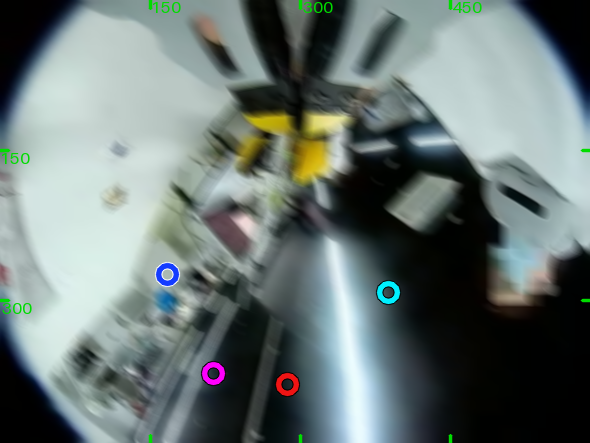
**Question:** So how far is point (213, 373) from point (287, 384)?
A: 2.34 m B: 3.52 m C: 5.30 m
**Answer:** A

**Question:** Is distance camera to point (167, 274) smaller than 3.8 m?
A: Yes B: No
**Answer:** A

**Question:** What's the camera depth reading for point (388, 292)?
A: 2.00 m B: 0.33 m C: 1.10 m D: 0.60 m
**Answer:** A

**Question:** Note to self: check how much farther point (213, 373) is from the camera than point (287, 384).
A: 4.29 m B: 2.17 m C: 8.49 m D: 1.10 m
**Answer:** D

